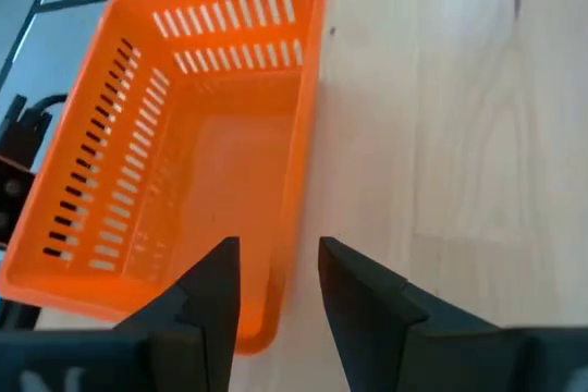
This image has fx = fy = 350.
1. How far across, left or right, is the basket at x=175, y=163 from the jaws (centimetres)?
Left 5.3 centimetres
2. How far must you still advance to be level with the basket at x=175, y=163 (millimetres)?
Around 98 millimetres
